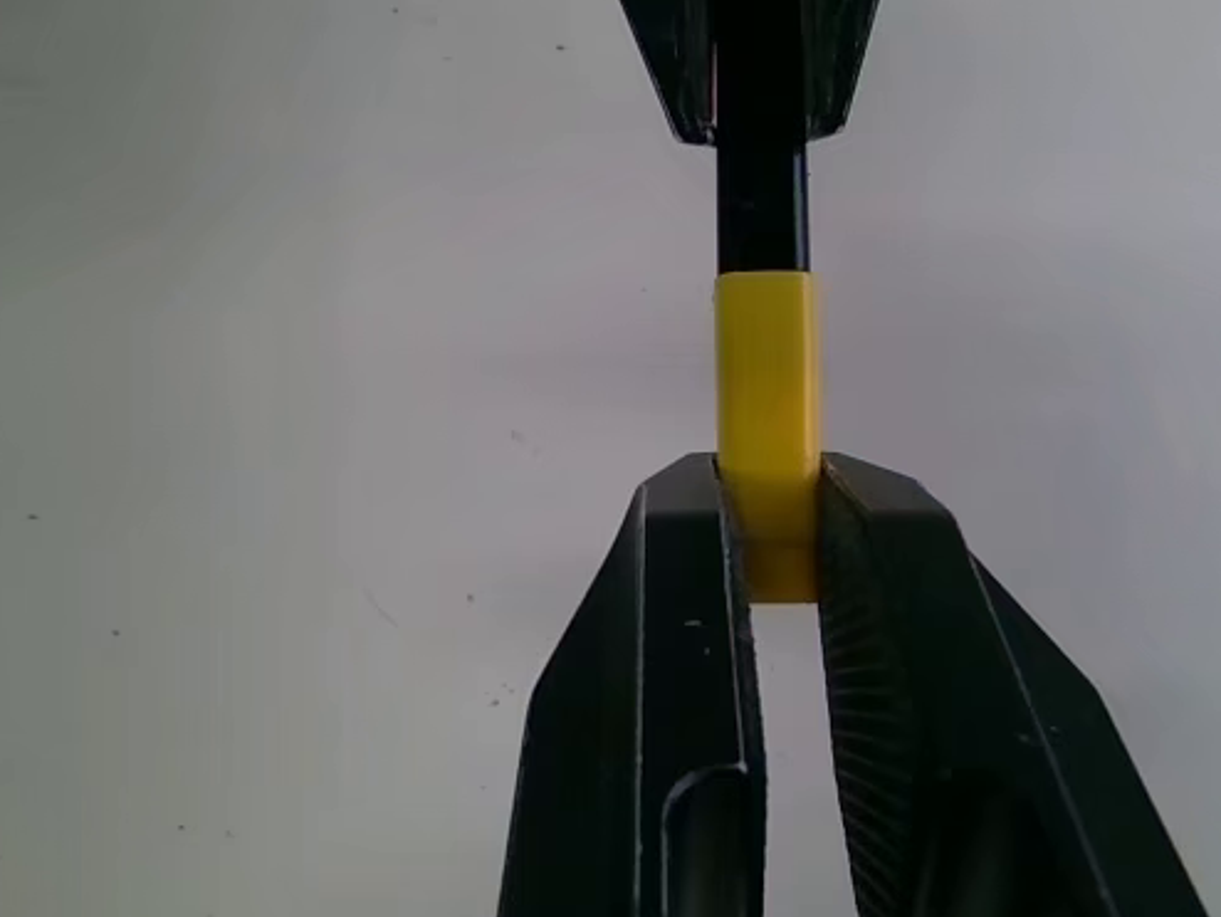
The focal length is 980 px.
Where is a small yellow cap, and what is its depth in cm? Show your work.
Position in the image: (764, 367)
Opposite edges: (768, 273), (768, 599)
Apparent size = 599 − 273 = 326 px
Physical size ≈ 3.1 cm
Depth = focal length × physical size / apparent size = 980 × 3.1 / 326 = 9.3 cm
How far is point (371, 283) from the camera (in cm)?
19.2
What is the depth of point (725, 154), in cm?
9.6
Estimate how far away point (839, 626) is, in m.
0.085
